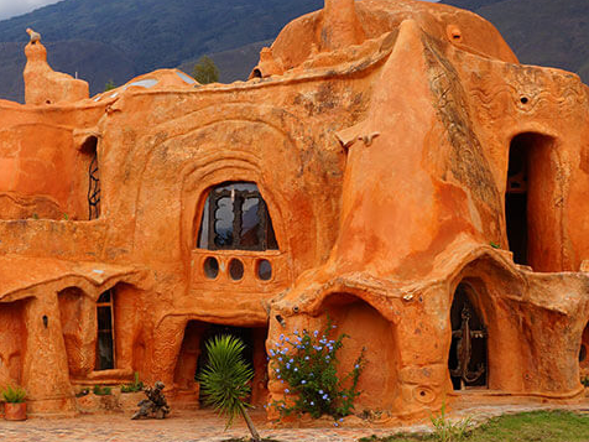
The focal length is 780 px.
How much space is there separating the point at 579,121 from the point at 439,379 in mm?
7220

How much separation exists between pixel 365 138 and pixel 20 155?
928cm

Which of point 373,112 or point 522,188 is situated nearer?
point 373,112

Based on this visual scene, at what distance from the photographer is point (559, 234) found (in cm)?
1656

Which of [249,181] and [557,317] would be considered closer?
[557,317]

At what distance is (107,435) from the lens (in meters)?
14.0

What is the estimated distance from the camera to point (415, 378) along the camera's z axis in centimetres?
1265

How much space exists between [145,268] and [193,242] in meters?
1.28

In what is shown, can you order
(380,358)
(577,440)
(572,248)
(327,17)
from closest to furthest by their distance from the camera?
(577,440)
(380,358)
(572,248)
(327,17)

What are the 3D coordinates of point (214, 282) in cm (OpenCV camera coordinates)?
(-185, 143, 1815)

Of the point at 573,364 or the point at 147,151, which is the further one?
the point at 147,151

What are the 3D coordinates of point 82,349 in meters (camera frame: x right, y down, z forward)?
(-4.60, 2.79, 16.90)

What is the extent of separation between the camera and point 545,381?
46.6 feet

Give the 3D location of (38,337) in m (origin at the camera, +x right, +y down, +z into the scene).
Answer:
(-5.30, 2.41, 16.13)

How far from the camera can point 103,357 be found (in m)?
17.7

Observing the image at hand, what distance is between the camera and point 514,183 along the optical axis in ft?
60.5

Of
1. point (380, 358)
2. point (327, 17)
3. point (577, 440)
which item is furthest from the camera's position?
point (327, 17)

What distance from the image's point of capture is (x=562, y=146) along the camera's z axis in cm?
1675

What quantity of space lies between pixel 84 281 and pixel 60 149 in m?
4.55

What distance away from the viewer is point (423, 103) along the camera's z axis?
14.8 meters

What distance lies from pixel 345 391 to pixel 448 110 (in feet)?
18.5

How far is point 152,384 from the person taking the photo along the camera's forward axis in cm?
1762

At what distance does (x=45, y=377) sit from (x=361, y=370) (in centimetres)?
682
